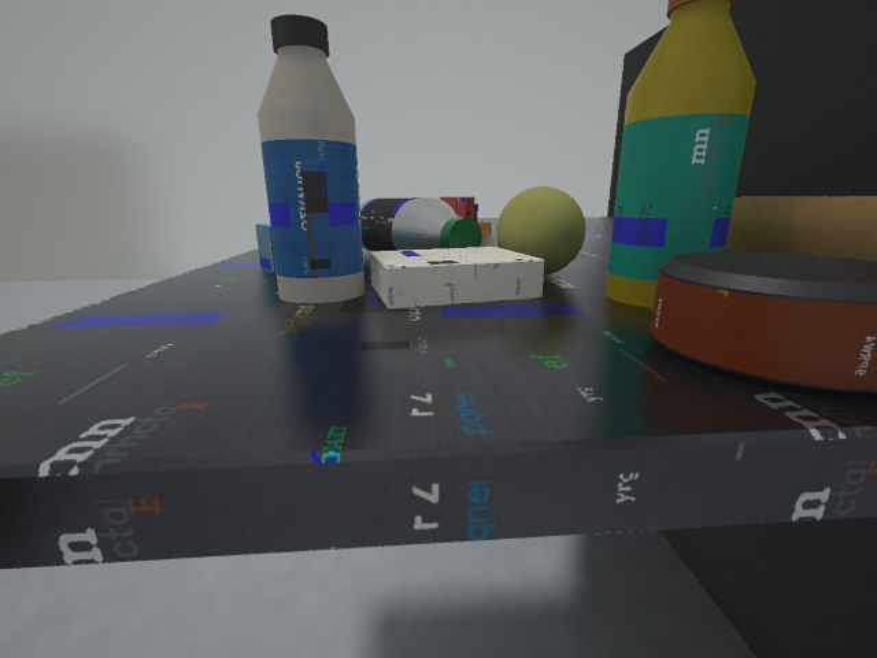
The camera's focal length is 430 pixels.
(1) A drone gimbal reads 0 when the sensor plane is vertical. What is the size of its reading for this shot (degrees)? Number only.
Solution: 17
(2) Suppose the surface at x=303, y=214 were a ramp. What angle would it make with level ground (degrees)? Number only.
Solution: 90
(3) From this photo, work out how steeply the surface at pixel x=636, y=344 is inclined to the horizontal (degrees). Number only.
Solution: 0
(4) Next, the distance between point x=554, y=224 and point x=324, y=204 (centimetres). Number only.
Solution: 16
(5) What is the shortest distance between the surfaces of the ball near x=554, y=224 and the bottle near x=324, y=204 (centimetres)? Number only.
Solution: 11
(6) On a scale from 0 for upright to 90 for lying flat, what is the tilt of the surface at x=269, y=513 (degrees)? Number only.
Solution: 0
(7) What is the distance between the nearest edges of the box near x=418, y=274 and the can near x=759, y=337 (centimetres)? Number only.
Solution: 8
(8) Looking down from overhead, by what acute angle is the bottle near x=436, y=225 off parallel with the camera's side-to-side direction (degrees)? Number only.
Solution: 61
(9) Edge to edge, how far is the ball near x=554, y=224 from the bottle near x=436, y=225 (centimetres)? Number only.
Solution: 1
